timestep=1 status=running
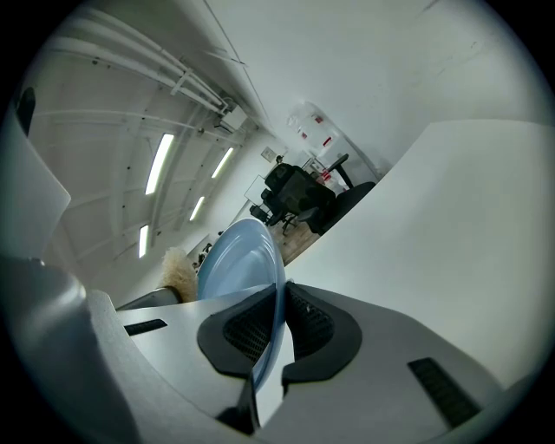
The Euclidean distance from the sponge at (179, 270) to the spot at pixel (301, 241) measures 222 centimeters.
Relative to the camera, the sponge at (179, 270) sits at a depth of 9 centimeters.
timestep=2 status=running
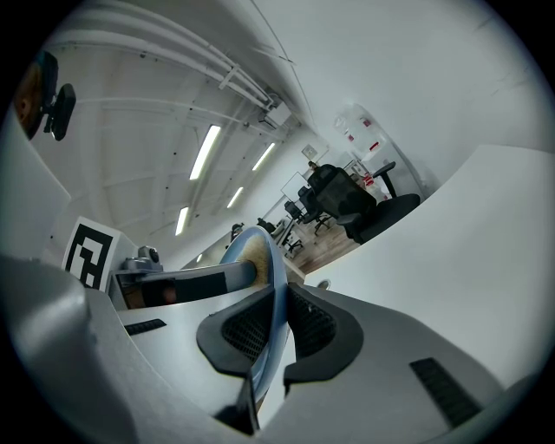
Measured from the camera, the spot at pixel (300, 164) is 470 centimeters away.
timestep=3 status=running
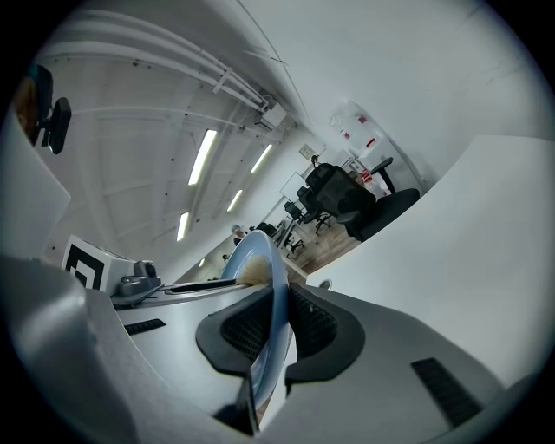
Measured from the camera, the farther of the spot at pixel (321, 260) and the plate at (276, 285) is the spot at pixel (321, 260).
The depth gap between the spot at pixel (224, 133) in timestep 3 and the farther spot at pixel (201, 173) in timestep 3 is 46 centimeters.
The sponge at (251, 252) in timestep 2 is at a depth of 15 centimeters.
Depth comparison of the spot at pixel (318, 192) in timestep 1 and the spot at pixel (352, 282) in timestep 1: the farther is the spot at pixel (318, 192) in timestep 1.
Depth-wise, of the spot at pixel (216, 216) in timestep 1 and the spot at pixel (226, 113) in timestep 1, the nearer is the spot at pixel (226, 113) in timestep 1.
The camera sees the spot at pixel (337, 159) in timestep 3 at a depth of 244 centimeters.
